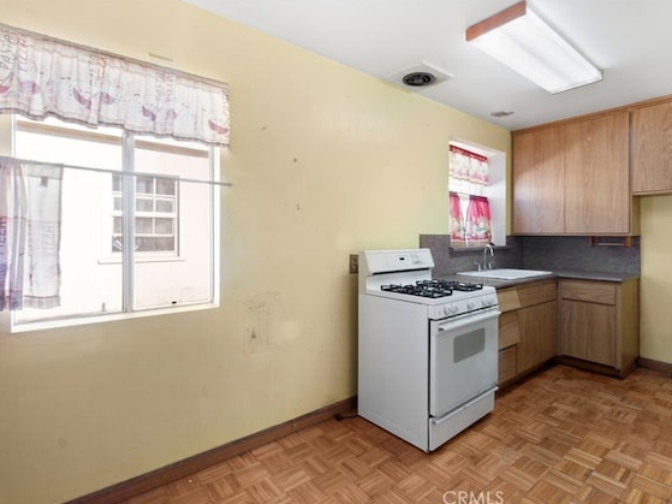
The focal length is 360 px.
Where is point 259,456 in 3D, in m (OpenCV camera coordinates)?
(-0.44, 1.17, 2.06)

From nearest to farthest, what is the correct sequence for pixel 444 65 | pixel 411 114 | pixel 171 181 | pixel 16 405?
pixel 16 405, pixel 171 181, pixel 444 65, pixel 411 114

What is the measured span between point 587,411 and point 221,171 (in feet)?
9.68

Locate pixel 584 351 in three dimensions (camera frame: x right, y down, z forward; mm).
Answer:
(2313, 927, 3297)

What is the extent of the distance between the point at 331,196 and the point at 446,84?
1.32m

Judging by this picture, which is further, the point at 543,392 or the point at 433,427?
the point at 543,392

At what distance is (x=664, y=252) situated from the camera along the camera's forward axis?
329 cm

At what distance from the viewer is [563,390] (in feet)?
9.57

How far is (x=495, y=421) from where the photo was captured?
7.98 ft

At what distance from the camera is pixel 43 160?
155 cm

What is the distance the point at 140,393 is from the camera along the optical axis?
1762 mm

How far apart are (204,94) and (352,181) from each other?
1.09m

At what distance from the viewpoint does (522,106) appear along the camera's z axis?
321cm

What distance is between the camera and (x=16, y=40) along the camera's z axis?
144cm

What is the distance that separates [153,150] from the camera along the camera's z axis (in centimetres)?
192

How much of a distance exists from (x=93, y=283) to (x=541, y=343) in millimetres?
3449

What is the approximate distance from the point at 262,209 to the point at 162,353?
93 centimetres

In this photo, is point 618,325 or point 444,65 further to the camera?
point 618,325

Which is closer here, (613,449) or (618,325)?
(613,449)

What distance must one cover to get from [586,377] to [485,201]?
6.46 ft

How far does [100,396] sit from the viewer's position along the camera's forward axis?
5.45 ft

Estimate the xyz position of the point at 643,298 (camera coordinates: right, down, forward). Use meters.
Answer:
(2.97, 0.45, 3.41)

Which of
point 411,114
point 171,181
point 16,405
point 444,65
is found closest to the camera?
point 16,405
